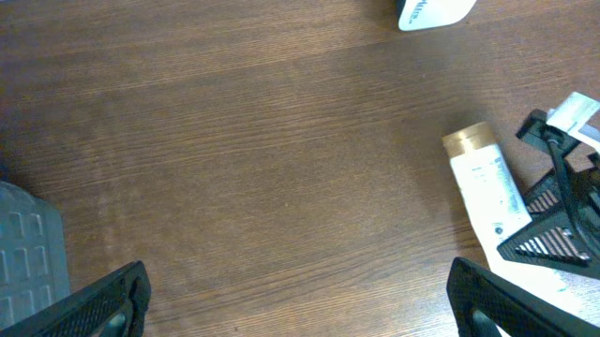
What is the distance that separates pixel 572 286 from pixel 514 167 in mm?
145

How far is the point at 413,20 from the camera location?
36.7 centimetres

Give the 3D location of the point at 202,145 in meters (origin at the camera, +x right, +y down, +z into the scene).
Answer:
(-0.116, -0.028, 0.356)

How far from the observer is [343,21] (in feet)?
1.273

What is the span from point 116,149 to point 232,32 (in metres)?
0.200

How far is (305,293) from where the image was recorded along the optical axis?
1.084 feet

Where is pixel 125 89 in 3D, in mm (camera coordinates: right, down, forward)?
(-213, -97, 366)

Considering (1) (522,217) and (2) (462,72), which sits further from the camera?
(2) (462,72)

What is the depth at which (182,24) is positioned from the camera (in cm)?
38.2

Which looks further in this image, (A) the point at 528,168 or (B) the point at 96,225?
(A) the point at 528,168

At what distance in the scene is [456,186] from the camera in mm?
355

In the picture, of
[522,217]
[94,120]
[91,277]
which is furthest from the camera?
[94,120]

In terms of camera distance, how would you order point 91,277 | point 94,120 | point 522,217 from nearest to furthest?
point 522,217 → point 91,277 → point 94,120

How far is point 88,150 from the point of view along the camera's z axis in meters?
0.352

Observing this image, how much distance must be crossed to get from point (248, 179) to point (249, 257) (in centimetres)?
8.8

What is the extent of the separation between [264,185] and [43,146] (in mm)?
263

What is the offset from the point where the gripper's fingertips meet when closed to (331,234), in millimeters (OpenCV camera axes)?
(35, 40, 247)

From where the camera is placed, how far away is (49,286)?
0.289 meters

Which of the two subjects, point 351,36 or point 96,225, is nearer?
point 96,225

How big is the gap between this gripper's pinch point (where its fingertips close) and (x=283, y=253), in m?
0.250

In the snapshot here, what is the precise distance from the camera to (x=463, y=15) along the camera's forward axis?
14.69 inches

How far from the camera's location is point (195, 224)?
34.0 centimetres

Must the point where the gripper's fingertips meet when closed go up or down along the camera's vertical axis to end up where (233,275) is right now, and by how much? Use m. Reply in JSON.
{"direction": "down", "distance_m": 0.083}

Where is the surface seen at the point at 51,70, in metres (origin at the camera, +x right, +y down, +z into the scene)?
(-0.305, -0.120, 0.367)

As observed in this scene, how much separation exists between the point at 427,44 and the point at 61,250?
489 mm

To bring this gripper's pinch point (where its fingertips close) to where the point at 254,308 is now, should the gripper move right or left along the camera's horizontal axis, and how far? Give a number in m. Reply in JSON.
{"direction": "left", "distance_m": 0.049}

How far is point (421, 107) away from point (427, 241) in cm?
16.0
